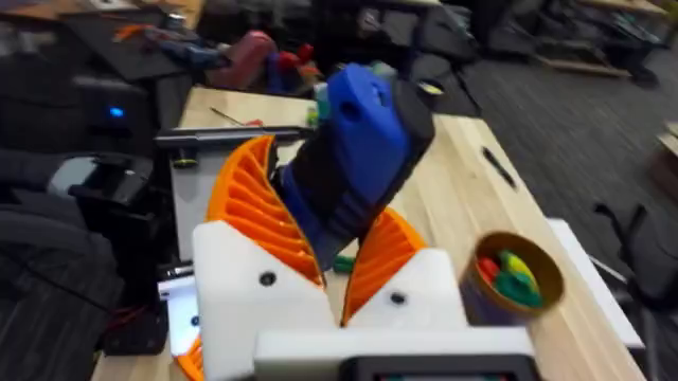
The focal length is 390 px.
Operator: In terms of distance from the camera, by what margin does point <477, 112> exceed point <528, 209> in feet?
Robot: 6.3 feet
Operator: does point <181, 159> sit closer to the lens than point <626, 88> does
Robot: Yep
Operator: What's farther from the viewpoint: point <612, 34> or point <186, 151>?
Robot: Point <612, 34>
Operator: Measure point <528, 209> to point <626, 102>, straight line. Answer in feet.
Robot: 11.6 feet
Operator: what depth is point <626, 102> at
Answer in feet.
Robot: 11.6 feet
